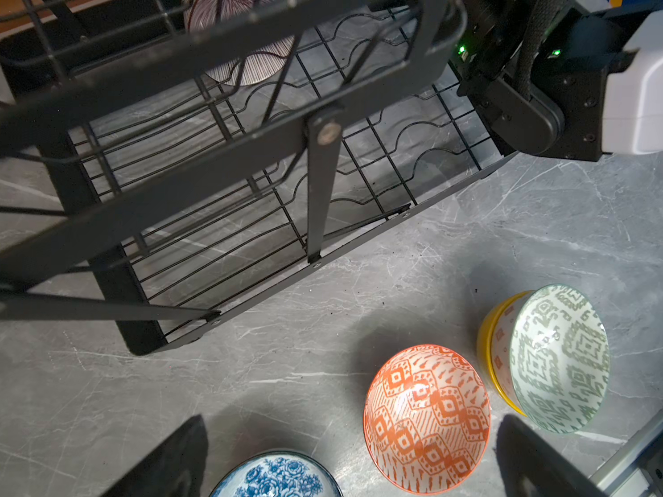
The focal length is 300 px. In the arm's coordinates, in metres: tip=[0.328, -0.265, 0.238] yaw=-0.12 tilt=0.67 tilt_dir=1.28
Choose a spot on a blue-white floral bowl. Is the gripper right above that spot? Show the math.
Blue-white floral bowl: at (277, 494)
Where the gripper would land: (323, 358)
Error right in the picture ~ -0.042 m
Error up in the picture ~ -0.115 m
Picture right, in the arm's axes = (cos(yaw), sin(yaw)) = (cos(-0.12), sin(-0.12)) = (0.993, -0.120)
Picture up, in the arm's axes = (-sin(yaw), cos(yaw)) = (0.120, 0.993)
Move = error right * picture right + error up * picture up = -0.042 * (0.993, -0.120) + (-0.115) * (0.120, 0.993) = (-0.056, -0.109) m
New position = tip + move = (0.328, -0.265) + (-0.056, -0.109) = (0.272, -0.374) m
Length of the move = sqrt((-0.056)**2 + (-0.109)**2) = 0.123 m
Lined up (within 0.02 m)? 0.123 >= 0.02, so no
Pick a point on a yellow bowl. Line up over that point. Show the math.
Yellow bowl: at (491, 322)
Where the gripper would land: (323, 358)
Error right in the picture ~ 0.155 m
Error up in the picture ~ 0.034 m
Picture right, in the arm's axes = (cos(yaw), sin(yaw)) = (cos(-0.12), sin(-0.12)) = (0.993, -0.120)
Picture up, in the arm's axes = (-sin(yaw), cos(yaw)) = (0.120, 0.993)
Move = error right * picture right + error up * picture up = 0.155 * (0.993, -0.120) + 0.034 * (0.120, 0.993) = (0.158, 0.015) m
New position = tip + move = (0.328, -0.265) + (0.158, 0.015) = (0.486, -0.250) m
Length of the move = sqrt(0.158**2 + 0.015**2) = 0.159 m
Lined up to begin with (within 0.02 m)? 0.159 >= 0.02, so no
